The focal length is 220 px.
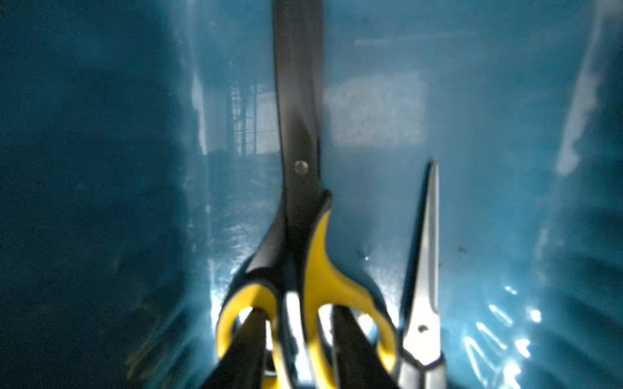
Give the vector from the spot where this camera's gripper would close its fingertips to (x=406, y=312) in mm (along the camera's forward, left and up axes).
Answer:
(-7, -36, 6)

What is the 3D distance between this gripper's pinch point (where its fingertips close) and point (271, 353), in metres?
0.024

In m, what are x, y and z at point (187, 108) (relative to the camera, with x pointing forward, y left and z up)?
(0.074, 0.039, 0.026)

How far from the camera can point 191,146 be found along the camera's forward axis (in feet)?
0.252

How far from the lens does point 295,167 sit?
76mm

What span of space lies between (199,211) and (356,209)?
5.8 cm

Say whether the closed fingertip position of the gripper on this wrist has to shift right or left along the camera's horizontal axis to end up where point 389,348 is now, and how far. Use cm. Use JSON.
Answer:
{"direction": "right", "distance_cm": 2.8}

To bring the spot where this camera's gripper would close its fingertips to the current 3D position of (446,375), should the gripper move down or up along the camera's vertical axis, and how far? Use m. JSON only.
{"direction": "down", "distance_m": 0.020}

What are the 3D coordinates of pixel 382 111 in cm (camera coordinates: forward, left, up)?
(7.2, -2.6, 2.5)

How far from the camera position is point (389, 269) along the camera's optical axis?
3.28 inches

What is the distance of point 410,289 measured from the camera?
85mm

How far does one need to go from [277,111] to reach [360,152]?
0.031 metres

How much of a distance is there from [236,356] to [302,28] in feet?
0.307

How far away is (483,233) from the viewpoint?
0.079 metres

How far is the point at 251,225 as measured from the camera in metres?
0.084

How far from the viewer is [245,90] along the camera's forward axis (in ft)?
0.241

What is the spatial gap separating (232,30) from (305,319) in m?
0.096

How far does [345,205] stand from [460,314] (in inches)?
2.46

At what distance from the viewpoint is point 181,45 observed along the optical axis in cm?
7.0

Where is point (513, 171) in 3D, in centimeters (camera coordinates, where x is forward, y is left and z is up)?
(7.3, -7.1, 0.6)

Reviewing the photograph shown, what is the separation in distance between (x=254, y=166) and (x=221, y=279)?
46mm

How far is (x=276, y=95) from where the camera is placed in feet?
0.239
